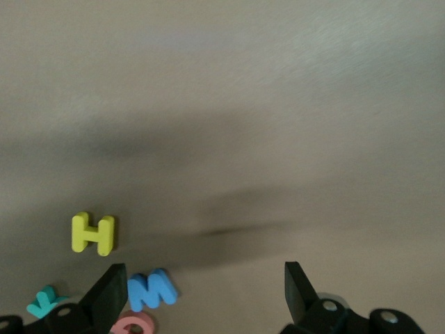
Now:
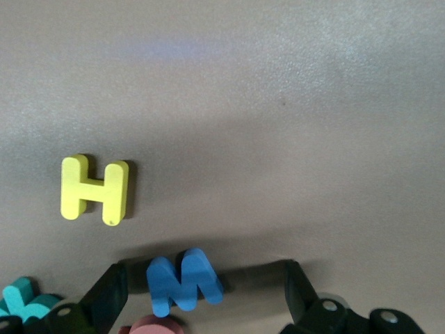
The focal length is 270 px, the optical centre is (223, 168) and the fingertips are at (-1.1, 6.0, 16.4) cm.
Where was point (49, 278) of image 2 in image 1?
[64, 286]
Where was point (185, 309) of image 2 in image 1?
[152, 307]
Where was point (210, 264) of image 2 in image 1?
[168, 279]
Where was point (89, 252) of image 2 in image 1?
[90, 271]
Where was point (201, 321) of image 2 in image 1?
[163, 315]
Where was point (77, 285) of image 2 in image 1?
[83, 291]
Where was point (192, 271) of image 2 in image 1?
[155, 284]
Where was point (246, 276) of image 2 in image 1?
[191, 286]
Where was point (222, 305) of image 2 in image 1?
[177, 305]
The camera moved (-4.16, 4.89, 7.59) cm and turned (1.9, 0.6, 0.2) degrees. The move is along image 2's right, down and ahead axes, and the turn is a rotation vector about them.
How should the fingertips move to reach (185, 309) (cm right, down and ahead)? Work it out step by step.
Same point in image 1: (152, 307)
Lens distortion: small
With the camera's turn undone = (152, 307) rotated by (-1.9, -0.6, -0.2) degrees = (148, 319)
Disparity in x = 148 - 185 = -37 px
Pixels from centre = 148 - 223 = -75 px
Depth = (focal length × move right - pixels from centre × move ahead) / disparity = (270 × (-4.16) - (-75) × 7.59) / (-37) = (-1123.2 - (-569.25)) / (-37) = -553.95 / (-37) = 15.0 cm
Right of the camera ≈ -2.2 cm
Down from the camera ≈ 8.0 cm
From the fingertips = (right, down, depth) - fingertips = (-2.2, 8.0, 15.0) - (-1.1, 6.0, 16.4) = (-1.1, 2.0, -1.4) cm
Would the fingertips close on that exact spot? maybe
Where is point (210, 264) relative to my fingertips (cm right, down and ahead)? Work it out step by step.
Same point in image 1: (168, 279)
Lens distortion: small
With the camera's turn undone = (168, 279) rotated by (-1.9, -0.6, -0.2) degrees = (165, 290)
Disparity in x = 165 - 210 = -45 px
Pixels from centre = 165 - 223 = -58 px
Depth = (focal length × move right - pixels from centre × move ahead) / disparity = (270 × (-4.16) - (-58) × 7.59) / (-45) = (-1123.2 - (-440.22)) / (-45) = -682.98 / (-45) = 15.2 cm
Right of the camera = (x - centre x) × depth / focal length = (210 - 223) × 15.2 / 270 = -0.7 cm
Down from the camera = (y - centre y) × depth / focal length = (264 - 168) × 15.2 / 270 = 5.4 cm
From the fingertips = (right, down, depth) - fingertips = (-0.7, 5.4, 15.2) - (-1.1, 6.0, 16.4) = (0.4, -0.6, -1.2) cm
Would the fingertips close on that exact spot? yes
